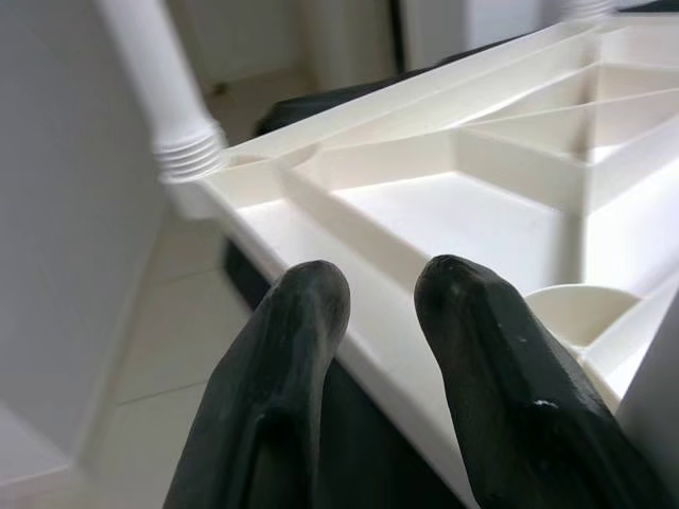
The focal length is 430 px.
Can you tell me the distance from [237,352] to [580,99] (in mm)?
355

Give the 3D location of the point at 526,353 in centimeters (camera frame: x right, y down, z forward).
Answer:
(2.7, 1.5, 6.2)

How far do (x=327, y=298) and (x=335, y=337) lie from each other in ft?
0.035

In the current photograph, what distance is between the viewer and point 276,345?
66 mm

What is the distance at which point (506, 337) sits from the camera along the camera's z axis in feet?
0.212

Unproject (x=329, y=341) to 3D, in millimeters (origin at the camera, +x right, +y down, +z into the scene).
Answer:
(-3, 18, 86)

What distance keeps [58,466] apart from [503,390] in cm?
106.4

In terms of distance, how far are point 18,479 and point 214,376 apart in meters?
1.087

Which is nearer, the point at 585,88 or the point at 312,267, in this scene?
the point at 312,267

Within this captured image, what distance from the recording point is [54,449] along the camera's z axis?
0.824 metres

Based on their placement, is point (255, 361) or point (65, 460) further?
point (65, 460)

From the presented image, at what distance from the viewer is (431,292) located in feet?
0.298

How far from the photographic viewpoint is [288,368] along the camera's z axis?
0.063 m

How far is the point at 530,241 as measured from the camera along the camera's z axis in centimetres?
18.8

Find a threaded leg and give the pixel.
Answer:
(171,101)

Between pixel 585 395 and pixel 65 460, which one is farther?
pixel 65 460

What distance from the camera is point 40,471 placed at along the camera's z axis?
0.845 m

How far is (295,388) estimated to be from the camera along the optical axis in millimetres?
61
